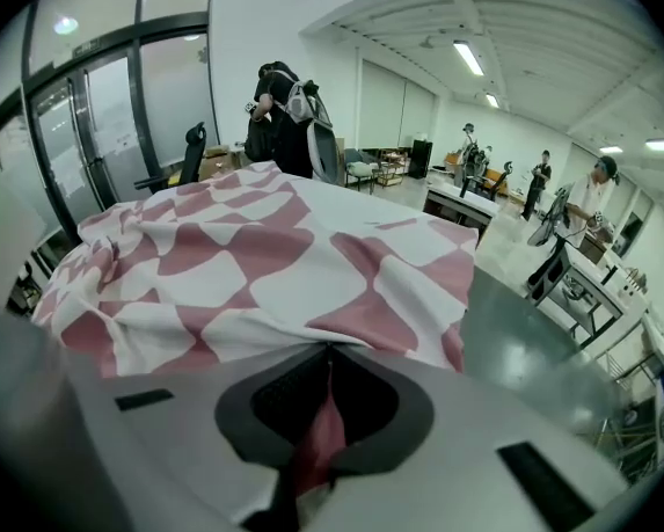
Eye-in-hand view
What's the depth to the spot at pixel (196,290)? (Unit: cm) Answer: 12.3
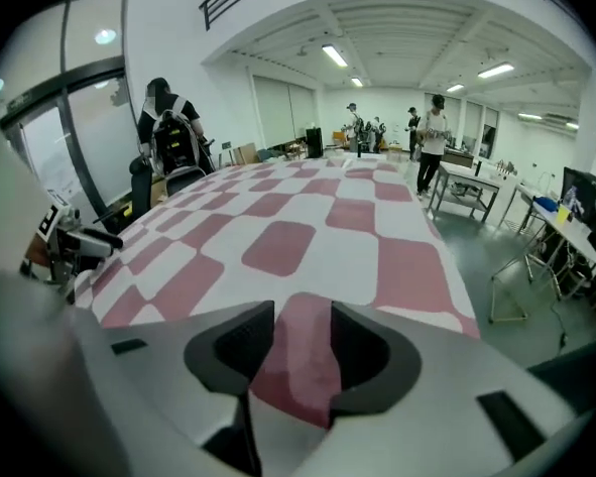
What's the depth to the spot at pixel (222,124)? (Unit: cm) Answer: 221.3
